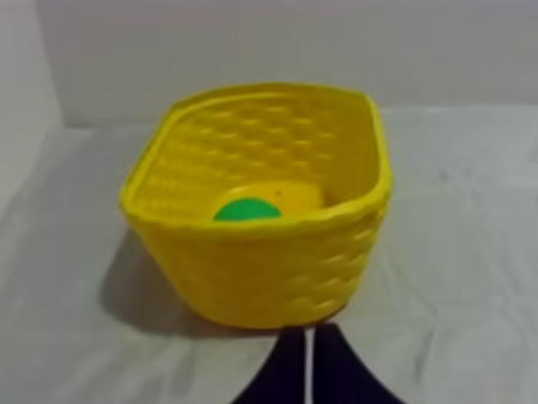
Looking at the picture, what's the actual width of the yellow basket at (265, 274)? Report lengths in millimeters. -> roughly 176 mm
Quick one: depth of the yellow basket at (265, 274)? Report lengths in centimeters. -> roughly 32.1 cm
